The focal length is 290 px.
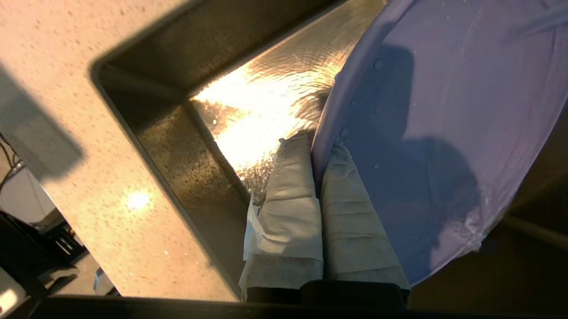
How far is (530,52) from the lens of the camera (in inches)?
6.62

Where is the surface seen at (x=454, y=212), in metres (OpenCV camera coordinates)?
(0.121, 0.037, 0.201)

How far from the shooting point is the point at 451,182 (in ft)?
0.63

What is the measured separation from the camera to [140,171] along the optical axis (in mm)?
271

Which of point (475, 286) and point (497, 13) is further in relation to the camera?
point (475, 286)

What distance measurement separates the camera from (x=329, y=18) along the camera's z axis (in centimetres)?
48.6

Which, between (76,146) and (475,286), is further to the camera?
(475,286)

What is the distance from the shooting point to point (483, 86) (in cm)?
17.0

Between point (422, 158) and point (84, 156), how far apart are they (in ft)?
0.96

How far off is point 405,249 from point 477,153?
0.08m

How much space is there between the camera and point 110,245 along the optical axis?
0.28 m

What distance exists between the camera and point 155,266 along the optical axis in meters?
0.28

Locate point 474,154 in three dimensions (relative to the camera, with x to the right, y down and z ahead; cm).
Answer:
(12.8, -0.4, 19.1)

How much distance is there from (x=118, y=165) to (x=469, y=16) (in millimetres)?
293

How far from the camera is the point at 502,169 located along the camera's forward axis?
7.92 inches

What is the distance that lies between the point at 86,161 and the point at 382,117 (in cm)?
27.1

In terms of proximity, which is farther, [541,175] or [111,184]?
[541,175]

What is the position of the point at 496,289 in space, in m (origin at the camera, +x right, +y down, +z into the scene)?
(0.305, 0.185, 0.404)

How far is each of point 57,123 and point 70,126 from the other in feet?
0.04

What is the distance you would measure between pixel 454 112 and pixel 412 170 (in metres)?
0.04

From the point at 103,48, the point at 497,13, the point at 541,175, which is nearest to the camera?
the point at 497,13

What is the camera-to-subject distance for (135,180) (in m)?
0.27

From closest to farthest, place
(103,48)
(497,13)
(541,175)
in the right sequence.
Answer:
(497,13) < (103,48) < (541,175)
